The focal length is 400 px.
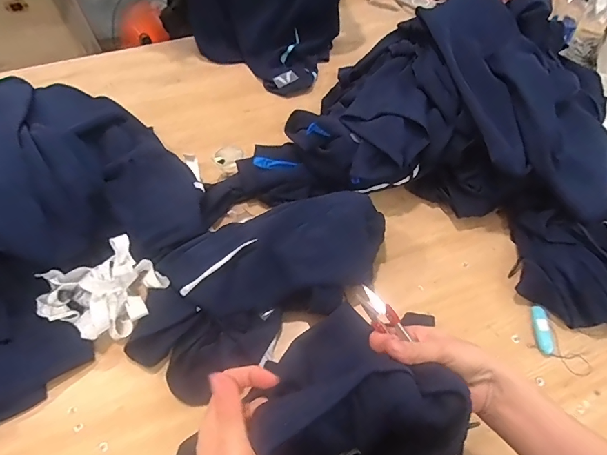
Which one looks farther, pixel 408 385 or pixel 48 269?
pixel 48 269

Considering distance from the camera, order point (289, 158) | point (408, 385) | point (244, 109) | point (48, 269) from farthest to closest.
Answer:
point (244, 109) → point (289, 158) → point (48, 269) → point (408, 385)

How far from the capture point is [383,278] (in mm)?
617

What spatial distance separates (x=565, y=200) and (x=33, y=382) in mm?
771

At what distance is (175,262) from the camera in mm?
618

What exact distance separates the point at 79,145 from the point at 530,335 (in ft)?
2.202

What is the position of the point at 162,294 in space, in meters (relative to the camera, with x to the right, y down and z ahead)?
(-0.202, 0.097, 0.605)

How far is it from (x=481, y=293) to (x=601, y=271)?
160 mm

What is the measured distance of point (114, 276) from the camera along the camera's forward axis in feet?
1.930

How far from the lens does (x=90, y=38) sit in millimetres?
2093

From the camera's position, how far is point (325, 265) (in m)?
0.570

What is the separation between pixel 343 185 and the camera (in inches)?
26.87

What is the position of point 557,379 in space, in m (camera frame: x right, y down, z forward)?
(0.331, 0.198, 0.496)

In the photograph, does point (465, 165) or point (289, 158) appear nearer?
point (465, 165)

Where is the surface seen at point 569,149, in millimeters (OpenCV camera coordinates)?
(397, -117, 567)

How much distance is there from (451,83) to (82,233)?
57.9cm

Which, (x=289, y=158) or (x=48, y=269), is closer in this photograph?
(x=48, y=269)

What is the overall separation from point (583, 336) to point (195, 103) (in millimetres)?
861

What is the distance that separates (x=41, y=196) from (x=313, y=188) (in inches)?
15.05

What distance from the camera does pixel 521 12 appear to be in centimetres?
60.1

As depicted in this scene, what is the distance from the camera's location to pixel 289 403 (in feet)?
1.140

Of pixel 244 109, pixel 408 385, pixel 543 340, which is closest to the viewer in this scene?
pixel 408 385

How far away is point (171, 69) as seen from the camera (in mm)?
992
